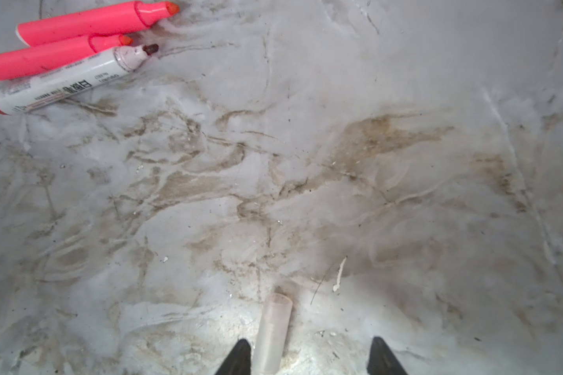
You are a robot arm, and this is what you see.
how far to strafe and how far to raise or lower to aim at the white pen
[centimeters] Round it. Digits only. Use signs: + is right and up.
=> -16, +8
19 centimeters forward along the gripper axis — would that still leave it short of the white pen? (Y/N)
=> N
